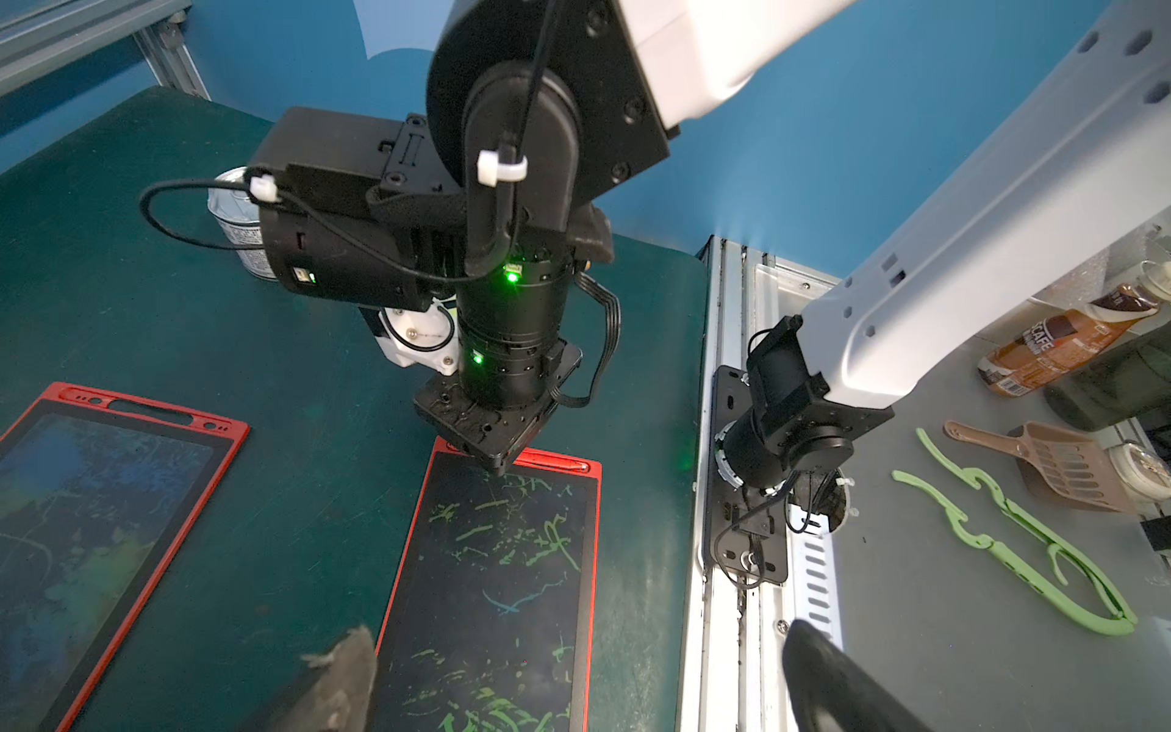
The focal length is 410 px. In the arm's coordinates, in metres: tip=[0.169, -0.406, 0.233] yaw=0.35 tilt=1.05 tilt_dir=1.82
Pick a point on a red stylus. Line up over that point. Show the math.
Red stylus: at (557, 464)
Where the gripper would land: (520, 665)
Error right in the picture: about 0.020 m
Error up in the picture: about 0.136 m
Picture right, in the arm's axes = (cos(yaw), sin(yaw)) = (cos(0.35), sin(0.35)) = (0.939, 0.343)
Picture up, in the arm's axes = (-sin(yaw), cos(yaw)) = (-0.343, 0.939)
Move = error right * picture right + error up * picture up = 0.020 * (0.939, 0.343) + 0.136 * (-0.343, 0.939) = (-0.028, 0.135) m
New position = tip + move = (0.169, -0.406) + (-0.028, 0.135) = (0.141, -0.271) m
Distance to move = sqrt((-0.028)^2 + 0.135^2) = 0.138 m
Lined up before moving (within 0.02 m)? 0.138 >= 0.02, so no
